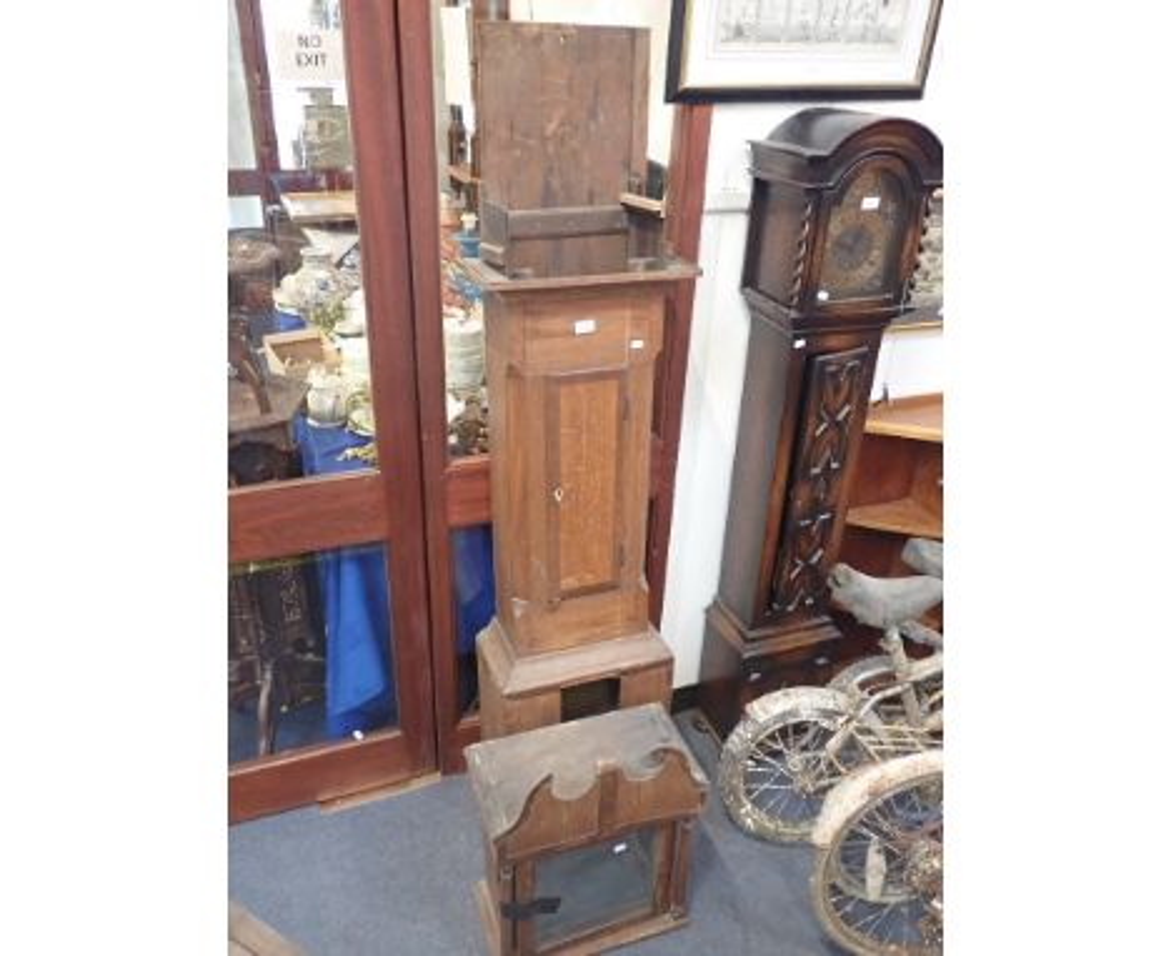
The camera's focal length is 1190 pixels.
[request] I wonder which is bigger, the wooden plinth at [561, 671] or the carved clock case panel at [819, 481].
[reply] The carved clock case panel.
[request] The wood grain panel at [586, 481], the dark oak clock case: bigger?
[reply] The dark oak clock case.
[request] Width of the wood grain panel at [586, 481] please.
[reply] 0.5ft.
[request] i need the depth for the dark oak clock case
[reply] 11.0ft.
